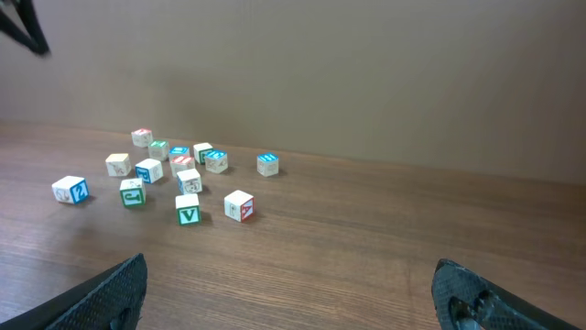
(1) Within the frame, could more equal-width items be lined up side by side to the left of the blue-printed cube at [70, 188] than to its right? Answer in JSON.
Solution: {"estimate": "no"}
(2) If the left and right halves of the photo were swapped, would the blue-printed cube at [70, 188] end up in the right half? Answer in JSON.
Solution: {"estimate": "yes"}
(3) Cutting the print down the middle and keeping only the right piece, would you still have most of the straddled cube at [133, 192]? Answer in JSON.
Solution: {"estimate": "no"}
